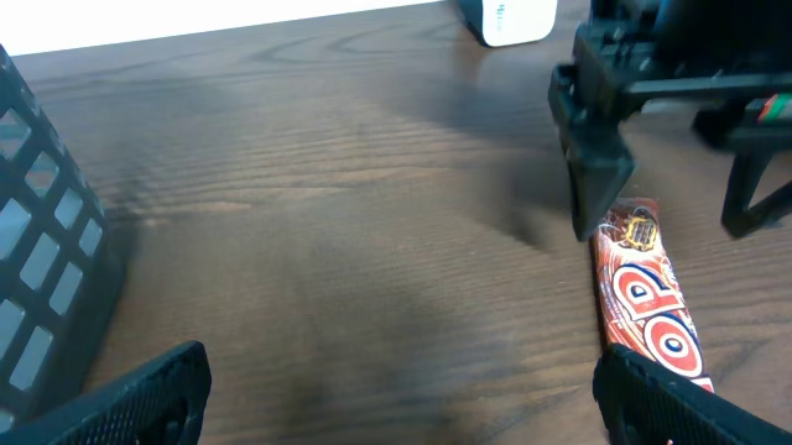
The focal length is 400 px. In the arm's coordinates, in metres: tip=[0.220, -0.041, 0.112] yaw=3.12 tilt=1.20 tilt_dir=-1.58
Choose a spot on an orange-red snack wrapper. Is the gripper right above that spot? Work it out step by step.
Orange-red snack wrapper: at (647, 319)
Going straight down, the gripper lands: below the picture
Gap right in the picture ≈ 0.131 m
Gap up in the picture ≈ 0.067 m
Picture right, in the arm's axes = (cos(yaw), sin(yaw)) = (cos(3.12), sin(3.12)) = (-1.000, 0.022)
Picture up, in the arm's axes = (-sin(yaw), cos(yaw)) = (-0.022, -1.000)
Move = gap right × picture right + gap up × picture up = 0.131 × (-1.000, 0.022) + 0.067 × (-0.022, -1.000) = (-0.132, -0.064) m
New position = tip + move = (0.220, -0.041) + (-0.132, -0.064) = (0.088, -0.105) m
Length of the move = √((-0.132)² + (-0.064)²) = 0.147 m
Lined up (within 0.02 m)? 0.147 ≥ 0.02, so no
